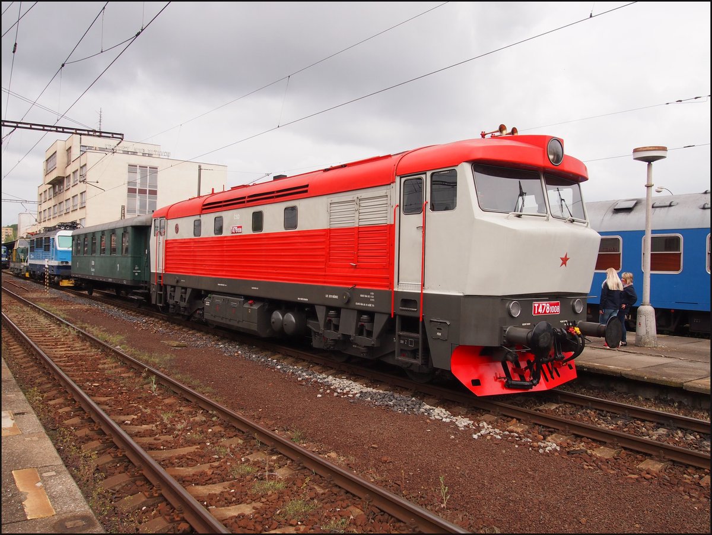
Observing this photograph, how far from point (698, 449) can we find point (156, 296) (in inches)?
579

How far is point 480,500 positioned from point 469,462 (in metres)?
0.88

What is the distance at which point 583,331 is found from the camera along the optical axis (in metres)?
7.75

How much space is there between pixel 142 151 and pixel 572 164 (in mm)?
64074

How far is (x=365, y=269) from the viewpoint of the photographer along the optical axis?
8438mm

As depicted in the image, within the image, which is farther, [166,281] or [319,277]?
[166,281]

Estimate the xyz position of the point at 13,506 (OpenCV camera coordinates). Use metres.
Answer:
(-2.95, 2.06, 4.37)

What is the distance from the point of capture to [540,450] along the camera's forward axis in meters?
6.02

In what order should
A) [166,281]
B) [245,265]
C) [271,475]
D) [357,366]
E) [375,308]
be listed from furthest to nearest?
[166,281], [245,265], [357,366], [375,308], [271,475]

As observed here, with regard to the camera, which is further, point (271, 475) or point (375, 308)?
point (375, 308)

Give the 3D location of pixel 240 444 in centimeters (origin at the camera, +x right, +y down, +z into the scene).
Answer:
(-140, 214, 614)

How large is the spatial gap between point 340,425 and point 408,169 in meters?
3.82

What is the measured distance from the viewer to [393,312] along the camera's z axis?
7.80 m

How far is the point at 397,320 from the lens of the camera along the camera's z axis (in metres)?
7.79

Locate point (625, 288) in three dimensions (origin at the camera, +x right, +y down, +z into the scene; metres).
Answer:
(5.82, 0.46, 10.96)

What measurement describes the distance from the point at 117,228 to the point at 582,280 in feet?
60.6

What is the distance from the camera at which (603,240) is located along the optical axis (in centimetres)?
1535

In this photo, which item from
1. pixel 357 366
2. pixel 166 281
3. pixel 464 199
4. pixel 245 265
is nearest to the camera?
pixel 464 199

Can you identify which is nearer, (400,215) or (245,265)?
(400,215)

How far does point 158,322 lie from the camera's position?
16.4 m

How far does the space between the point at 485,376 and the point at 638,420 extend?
2123 millimetres

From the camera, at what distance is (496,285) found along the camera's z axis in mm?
6840

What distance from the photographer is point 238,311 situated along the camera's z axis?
39.3 ft
